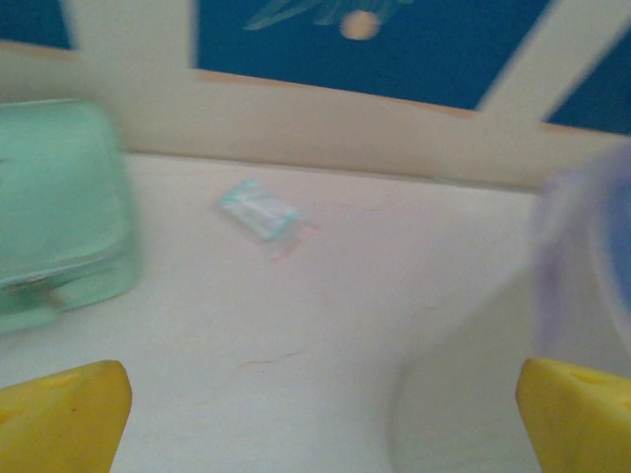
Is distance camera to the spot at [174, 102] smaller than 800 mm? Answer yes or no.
yes

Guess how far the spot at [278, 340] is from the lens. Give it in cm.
43.4 cm

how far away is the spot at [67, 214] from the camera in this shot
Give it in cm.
36.1 cm

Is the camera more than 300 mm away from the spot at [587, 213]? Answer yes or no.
no

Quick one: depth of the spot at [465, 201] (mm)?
660 mm

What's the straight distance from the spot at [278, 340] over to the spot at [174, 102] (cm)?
33.2 cm

